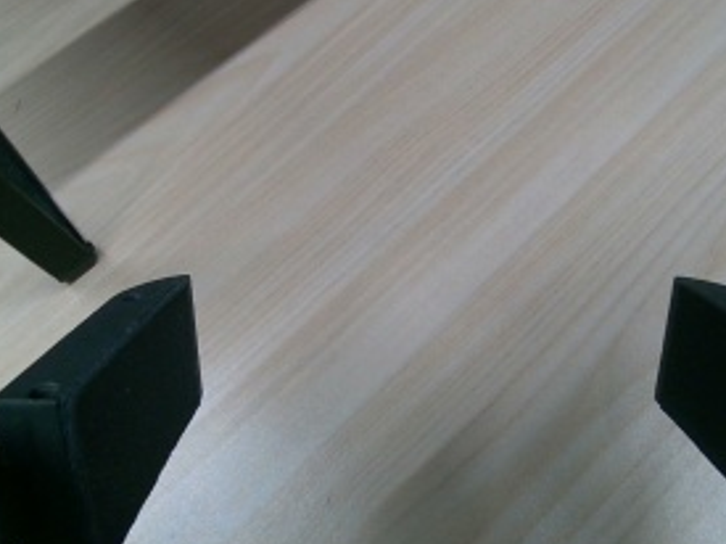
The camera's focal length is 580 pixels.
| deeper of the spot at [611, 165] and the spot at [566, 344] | The spot at [611, 165]. |
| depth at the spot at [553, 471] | 0.153 m. |
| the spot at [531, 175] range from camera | 0.202 m. |
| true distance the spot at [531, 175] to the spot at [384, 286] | 0.067 m. |
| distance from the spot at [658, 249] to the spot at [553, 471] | 0.080 m. |
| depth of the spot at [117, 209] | 0.231 m. |
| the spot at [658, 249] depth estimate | 0.181 m. |
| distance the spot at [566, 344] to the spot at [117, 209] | 0.177 m. |
